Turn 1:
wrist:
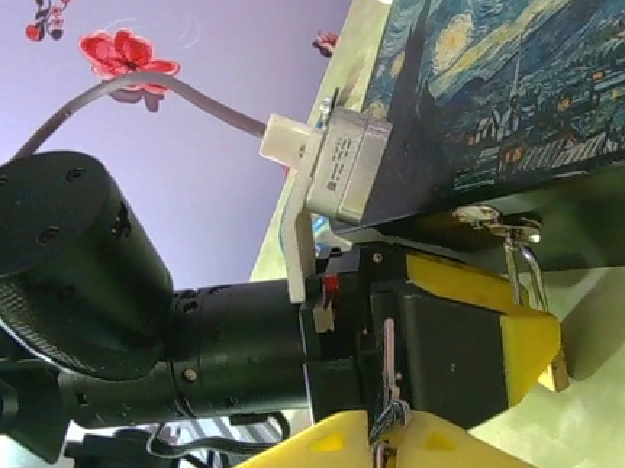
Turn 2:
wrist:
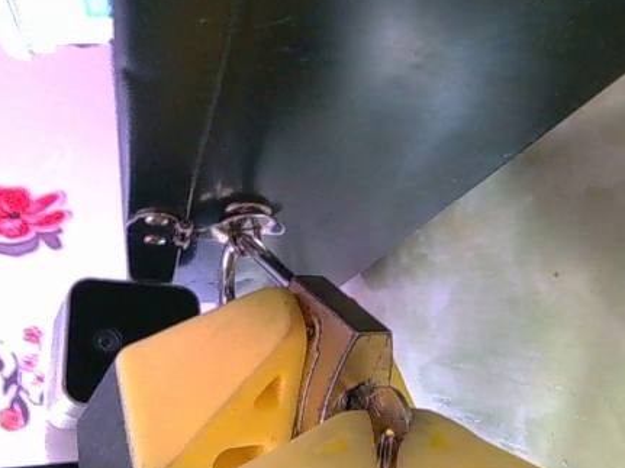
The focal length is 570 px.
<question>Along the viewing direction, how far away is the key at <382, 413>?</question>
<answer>89 mm</answer>
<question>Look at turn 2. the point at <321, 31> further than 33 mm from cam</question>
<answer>Yes</answer>
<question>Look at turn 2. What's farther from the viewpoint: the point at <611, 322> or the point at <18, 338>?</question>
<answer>The point at <18, 338></answer>
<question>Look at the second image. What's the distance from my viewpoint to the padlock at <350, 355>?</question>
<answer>92 mm</answer>
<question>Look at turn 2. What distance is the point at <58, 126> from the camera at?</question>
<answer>737 mm</answer>
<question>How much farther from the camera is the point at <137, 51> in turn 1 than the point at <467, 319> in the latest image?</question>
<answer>568 mm</answer>
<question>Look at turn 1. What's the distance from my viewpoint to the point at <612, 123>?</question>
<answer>154 mm</answer>
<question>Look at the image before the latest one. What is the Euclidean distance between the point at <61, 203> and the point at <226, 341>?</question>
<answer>78 mm</answer>
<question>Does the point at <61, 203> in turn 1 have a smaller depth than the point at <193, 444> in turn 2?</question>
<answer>No</answer>
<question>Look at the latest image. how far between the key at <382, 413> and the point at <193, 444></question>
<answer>30 mm</answer>
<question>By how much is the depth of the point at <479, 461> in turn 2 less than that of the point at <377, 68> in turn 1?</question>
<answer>264 mm</answer>
